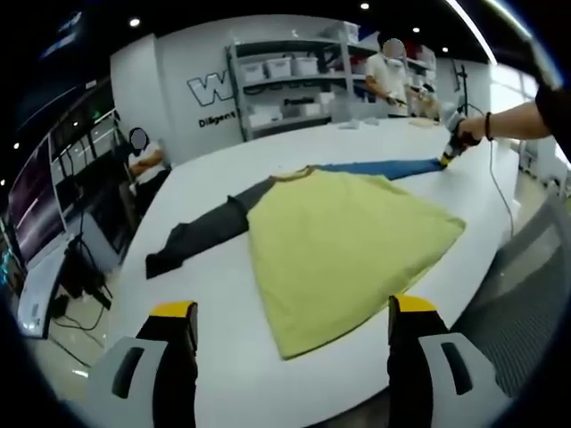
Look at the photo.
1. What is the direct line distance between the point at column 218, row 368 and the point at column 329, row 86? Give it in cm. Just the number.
342.4
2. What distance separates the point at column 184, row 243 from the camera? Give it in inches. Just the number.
12.8
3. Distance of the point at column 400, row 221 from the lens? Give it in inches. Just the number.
11.5
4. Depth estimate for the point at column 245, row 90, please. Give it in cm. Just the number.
223.1
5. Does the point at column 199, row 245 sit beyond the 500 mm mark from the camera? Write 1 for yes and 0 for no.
0
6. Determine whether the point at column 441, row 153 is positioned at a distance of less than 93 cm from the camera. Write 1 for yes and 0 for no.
1
